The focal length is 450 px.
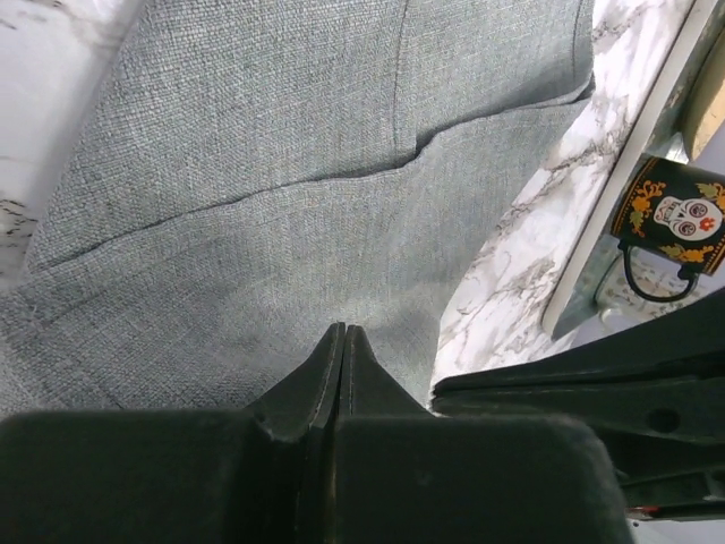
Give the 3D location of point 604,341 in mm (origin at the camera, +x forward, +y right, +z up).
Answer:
(167, 91, -24)

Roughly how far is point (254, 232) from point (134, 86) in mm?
56

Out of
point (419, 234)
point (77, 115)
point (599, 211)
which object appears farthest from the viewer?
point (599, 211)

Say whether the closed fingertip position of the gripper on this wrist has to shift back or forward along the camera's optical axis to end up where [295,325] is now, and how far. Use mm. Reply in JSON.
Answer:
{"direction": "forward", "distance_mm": 36}

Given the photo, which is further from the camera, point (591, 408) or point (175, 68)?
point (591, 408)

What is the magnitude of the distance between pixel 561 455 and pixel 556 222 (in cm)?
40.0

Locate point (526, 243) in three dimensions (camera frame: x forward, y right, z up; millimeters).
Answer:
(363, 132, 28)

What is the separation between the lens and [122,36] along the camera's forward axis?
0.103 m

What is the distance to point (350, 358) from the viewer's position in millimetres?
109

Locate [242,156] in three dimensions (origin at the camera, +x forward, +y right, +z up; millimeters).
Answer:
(136, -38, 37)

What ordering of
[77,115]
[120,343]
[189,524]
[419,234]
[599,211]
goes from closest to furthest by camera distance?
[189,524] → [77,115] → [120,343] → [419,234] → [599,211]

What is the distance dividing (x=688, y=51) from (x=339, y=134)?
0.406 metres

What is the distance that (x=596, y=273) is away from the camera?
0.602 meters

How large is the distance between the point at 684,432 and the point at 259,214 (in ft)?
0.505

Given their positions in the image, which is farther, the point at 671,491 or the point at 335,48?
the point at 671,491

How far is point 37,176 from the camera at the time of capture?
0.341 feet

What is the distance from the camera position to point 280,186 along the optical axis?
0.150m

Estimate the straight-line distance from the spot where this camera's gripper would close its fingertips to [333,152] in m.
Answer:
0.066

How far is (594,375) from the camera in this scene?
16.2 centimetres

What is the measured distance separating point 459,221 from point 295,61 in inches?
5.30

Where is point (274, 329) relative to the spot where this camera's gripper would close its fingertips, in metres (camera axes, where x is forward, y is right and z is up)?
(0.028, -0.030, -0.002)

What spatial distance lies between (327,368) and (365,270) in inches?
4.07

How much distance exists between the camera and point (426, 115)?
0.189 m

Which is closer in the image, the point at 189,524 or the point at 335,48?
the point at 189,524

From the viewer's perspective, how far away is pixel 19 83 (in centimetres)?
9.4

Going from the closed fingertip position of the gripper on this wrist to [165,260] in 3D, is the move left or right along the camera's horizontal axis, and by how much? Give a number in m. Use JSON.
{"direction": "left", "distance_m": 0.052}

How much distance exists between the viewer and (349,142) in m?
0.165
